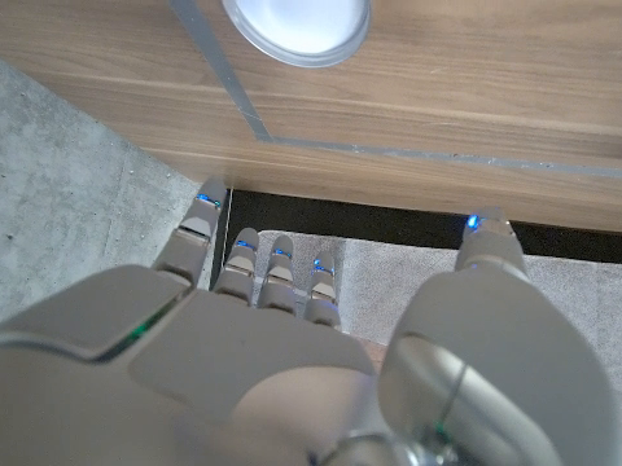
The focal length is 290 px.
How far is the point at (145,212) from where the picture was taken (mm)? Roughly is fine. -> 498 millimetres
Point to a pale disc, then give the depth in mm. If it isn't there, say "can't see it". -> (298,23), 180 millimetres
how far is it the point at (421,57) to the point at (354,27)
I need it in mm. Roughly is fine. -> 55 millimetres
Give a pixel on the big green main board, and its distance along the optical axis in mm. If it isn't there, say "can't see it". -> can't see it
